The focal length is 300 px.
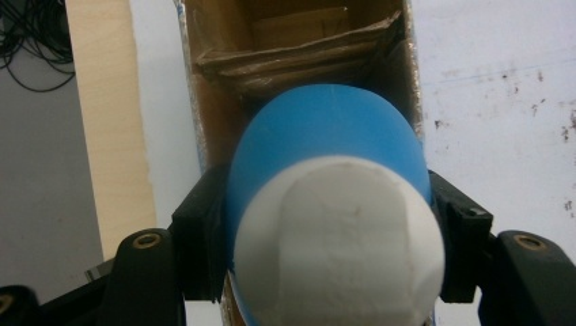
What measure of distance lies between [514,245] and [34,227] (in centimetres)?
143.0

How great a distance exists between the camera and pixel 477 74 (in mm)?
284

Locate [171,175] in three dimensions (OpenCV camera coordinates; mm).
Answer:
(-128, 14, 323)

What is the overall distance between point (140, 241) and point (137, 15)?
13.39 inches

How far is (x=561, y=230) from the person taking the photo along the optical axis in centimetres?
28.1

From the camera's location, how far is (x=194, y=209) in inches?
2.96

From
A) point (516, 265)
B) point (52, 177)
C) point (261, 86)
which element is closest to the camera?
point (516, 265)

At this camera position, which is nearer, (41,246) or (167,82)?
(167,82)

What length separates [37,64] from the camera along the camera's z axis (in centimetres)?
105.7

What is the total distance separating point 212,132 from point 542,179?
313 millimetres

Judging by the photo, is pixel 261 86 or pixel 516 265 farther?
pixel 261 86

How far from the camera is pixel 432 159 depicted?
0.291m

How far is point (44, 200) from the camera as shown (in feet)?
3.511

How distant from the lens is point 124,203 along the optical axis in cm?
34.5

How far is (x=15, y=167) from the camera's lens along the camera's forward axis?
1081 mm

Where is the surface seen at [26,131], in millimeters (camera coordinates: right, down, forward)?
(-960, -119, 1072)

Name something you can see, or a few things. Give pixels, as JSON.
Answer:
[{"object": "bottle", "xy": [326, 136]}]

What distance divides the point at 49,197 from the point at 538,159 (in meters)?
1.368
